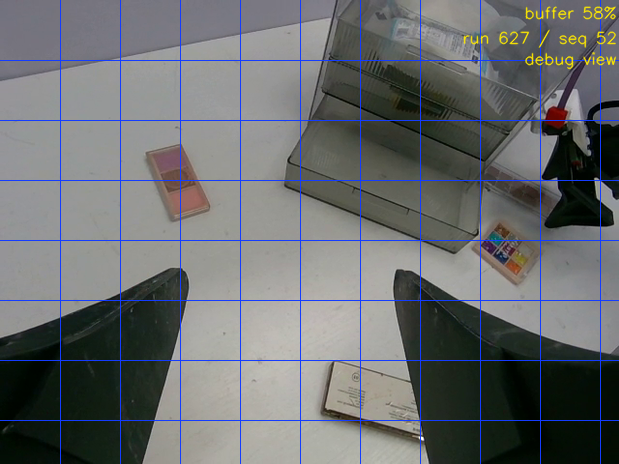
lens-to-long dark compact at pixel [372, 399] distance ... 36.1 cm
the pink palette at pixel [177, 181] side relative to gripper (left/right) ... left
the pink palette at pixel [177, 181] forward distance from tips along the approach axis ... 26.2 cm
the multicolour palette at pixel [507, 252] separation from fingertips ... 43.4 cm
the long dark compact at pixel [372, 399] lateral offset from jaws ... right by 7.3 cm
